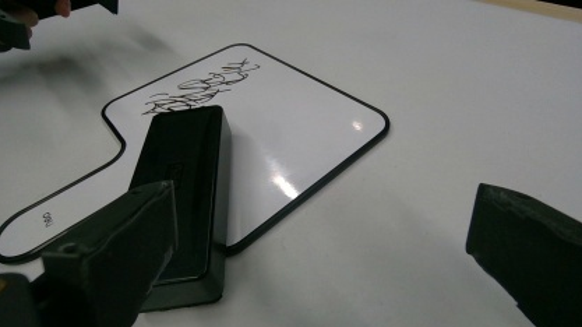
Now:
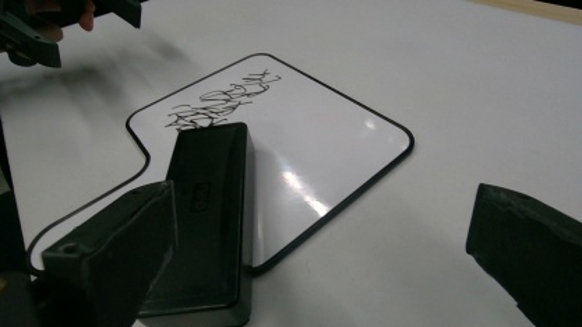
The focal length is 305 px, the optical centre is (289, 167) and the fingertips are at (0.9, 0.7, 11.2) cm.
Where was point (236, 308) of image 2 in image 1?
[206, 280]
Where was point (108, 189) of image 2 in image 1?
[82, 175]
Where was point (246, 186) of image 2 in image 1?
[219, 166]
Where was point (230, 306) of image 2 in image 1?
[200, 278]
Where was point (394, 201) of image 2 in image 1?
[370, 183]
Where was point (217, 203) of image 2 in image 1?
[189, 181]
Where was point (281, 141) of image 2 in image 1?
[258, 126]
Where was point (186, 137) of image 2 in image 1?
[160, 121]
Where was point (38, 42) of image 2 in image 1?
[3, 21]
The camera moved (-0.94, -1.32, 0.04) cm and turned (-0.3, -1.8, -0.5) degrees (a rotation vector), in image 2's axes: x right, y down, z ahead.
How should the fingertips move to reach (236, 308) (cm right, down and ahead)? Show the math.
Same point in image 1: (206, 280)
Lens distortion: small
With the camera's turn undone = (206, 280) rotated by (0.3, 1.8, 0.5) degrees = (215, 277)
Parallax in y = 277 − 308 = -31 px
Pixels from centre = 277 − 167 = 110 px
Depth = (focal length × move down − pixels from centre × move ahead) / parallax = (305 × (-1.32) − 110 × 0.04) / (-31) = (-402.6 − 4.4) / (-31) = -407 / (-31) = 13.1 cm
Right of the camera = (x − centre x) × depth / focal length = (236 − 289) × 13.1 / 305 = -2.3 cm
Down from the camera = (y − centre y) × depth / focal length = (308 − 167) × 13.1 / 305 = 6.1 cm
Offset = (right, down, depth) − fingertips = (-2.3, 6.1, 13.1) − (0.9, 0.7, 11.2) = (-3.2, 5.4, 1.9) cm
Between the fingers? no
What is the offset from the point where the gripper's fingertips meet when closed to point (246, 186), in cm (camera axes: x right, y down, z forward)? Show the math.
Same point in image 1: (219, 166)
Lens distortion: small
With the camera's turn undone = (219, 166) rotated by (0.3, 1.8, 0.5) degrees = (229, 164)
Parallax in y = 164 − 186 = -22 px
Pixels from centre = 164 − 167 = -3 px
Depth = (focal length × move down − pixels from centre × move ahead) / parallax = (305 × (-1.32) − (-3) × 0.04) / (-22) = (-402.6 − (-0.12)) / (-22) = -402.48 / (-22) = 18.3 cm
Right of the camera = (x − centre x) × depth / focal length = (246 − 289) × 18.3 / 305 = -2.6 cm
Down from the camera = (y − centre y) × depth / focal length = (186 − 167) × 18.3 / 305 = 1.1 cm
Offset = (right, down, depth) − fingertips = (-2.6, 1.1, 18.3) − (0.9, 0.7, 11.2) = (-3.5, 0.4, 7.1) cm
Between the fingers? no
